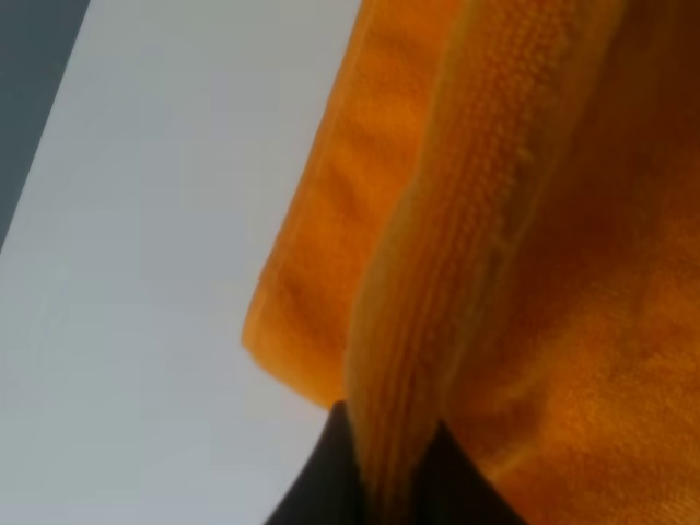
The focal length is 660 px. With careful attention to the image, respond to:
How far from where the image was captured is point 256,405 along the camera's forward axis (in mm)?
261

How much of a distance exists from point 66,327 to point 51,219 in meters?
0.05

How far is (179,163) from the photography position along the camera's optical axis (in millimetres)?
283

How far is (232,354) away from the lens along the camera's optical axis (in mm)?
267

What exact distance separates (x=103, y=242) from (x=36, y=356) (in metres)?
0.07

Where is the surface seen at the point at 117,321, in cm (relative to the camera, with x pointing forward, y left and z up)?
(29.4, 10.1, -2.7)

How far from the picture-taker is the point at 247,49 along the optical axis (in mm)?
270

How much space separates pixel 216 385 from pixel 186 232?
0.07m

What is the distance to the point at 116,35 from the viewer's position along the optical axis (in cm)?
30.0

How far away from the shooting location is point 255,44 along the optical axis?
0.27m

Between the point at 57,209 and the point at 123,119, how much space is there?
55 mm

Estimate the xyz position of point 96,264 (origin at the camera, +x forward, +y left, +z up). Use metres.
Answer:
(0.301, 0.113, -0.002)

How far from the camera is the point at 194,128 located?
0.28m

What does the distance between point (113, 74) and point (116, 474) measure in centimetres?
17.6

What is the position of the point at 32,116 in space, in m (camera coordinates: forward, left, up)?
(0.323, 0.152, 0.069)

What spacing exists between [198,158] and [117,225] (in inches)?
2.02

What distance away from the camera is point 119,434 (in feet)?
0.95

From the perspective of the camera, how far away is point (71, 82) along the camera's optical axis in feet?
1.02
